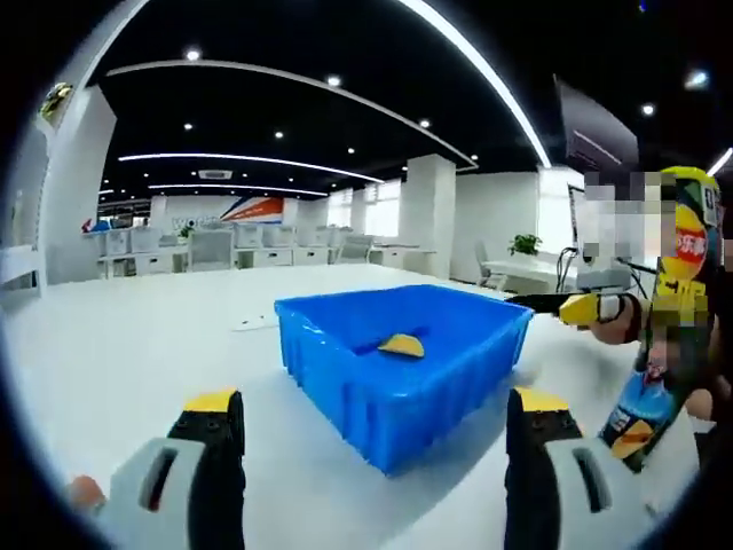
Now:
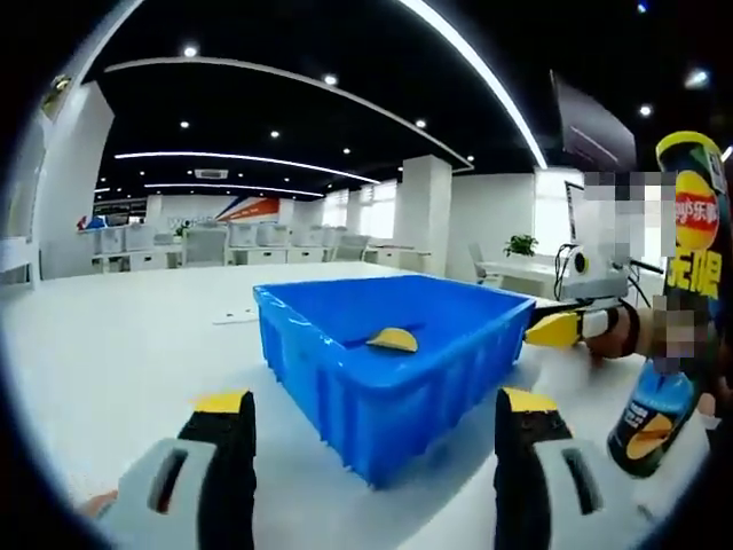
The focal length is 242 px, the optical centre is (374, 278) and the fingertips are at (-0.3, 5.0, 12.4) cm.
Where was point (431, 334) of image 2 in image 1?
[438, 340]
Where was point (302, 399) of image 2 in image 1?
[322, 403]
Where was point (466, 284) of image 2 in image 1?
[475, 293]
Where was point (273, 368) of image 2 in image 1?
[293, 374]
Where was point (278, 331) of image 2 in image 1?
[298, 342]
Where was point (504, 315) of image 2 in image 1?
[511, 327]
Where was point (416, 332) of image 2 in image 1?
[423, 338]
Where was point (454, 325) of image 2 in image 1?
[460, 333]
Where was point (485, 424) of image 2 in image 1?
[484, 422]
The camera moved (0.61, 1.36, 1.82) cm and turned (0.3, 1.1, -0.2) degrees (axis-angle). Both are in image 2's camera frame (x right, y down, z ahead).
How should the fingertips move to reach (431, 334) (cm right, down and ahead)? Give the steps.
In image 1: (438, 340)
Lens distortion: small
Corrected for the turn = (438, 340) rotated by (-0.3, -1.1, 0.2) degrees = (433, 341)
Parallax in y = 341 − 334 = 7 px, too small to triangulate
Estimated depth ≈ 30.1 cm
Right of the camera ≈ 7.3 cm
Down from the camera ≈ 7.1 cm
Offset = (right, down, depth) − fingertips = (7.3, 7.1, 30.1) − (-0.3, 5.0, 12.4) = (7.6, 2.1, 17.7) cm
Between the fingers? no
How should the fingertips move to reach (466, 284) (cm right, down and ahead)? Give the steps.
In image 1: (475, 293)
Lens distortion: too large to triangulate
Estimated depth ≈ 27.8 cm
Right of the camera ≈ 11.1 cm
Down from the camera ≈ 0.7 cm
Offset = (right, down, depth) − fingertips = (11.1, 0.7, 27.8) − (-0.3, 5.0, 12.4) = (11.4, -4.3, 15.4) cm
Between the fingers? no
